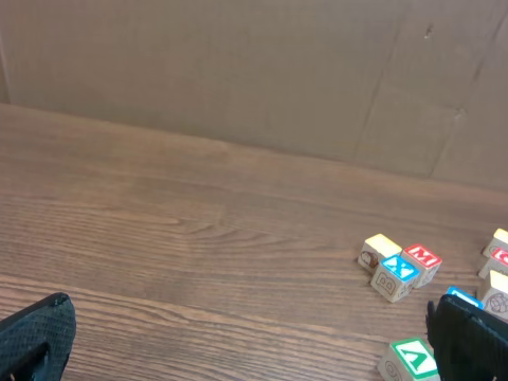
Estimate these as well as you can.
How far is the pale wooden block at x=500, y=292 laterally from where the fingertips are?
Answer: right 25 centimetres
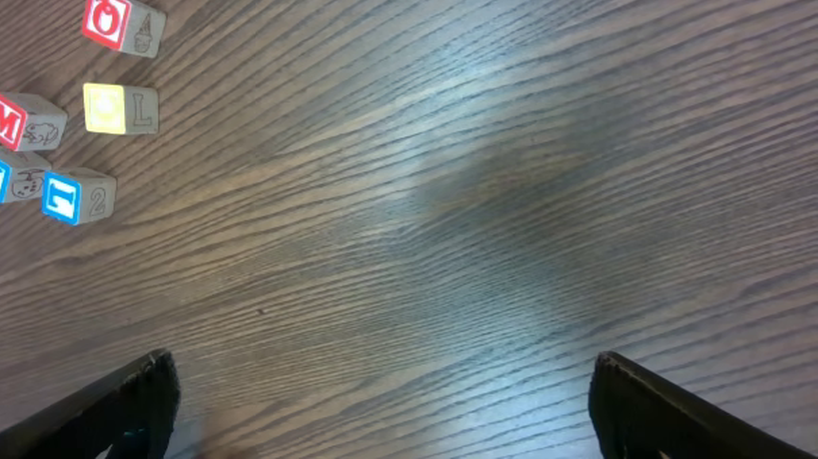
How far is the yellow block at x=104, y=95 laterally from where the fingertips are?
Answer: left 17 centimetres
